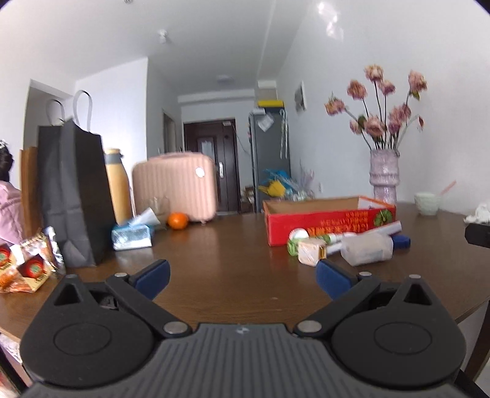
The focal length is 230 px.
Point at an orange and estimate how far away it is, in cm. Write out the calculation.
Position in the image: (178, 220)
Edges: (167, 221), (189, 221)
Apparent size = 189 - 167 = 22 px
Real size ~ 7.1 cm
Depth = focal length * real size / apparent size = 230 * 7.1 / 22 = 74.2 cm
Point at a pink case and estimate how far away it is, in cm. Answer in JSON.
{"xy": [176, 187], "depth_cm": 75.4}
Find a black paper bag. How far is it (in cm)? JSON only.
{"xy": [72, 190], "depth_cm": 37.3}
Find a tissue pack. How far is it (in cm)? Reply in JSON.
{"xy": [132, 236], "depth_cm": 52.0}
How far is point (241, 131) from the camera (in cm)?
487.0
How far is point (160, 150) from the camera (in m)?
3.337
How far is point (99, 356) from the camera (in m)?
0.040
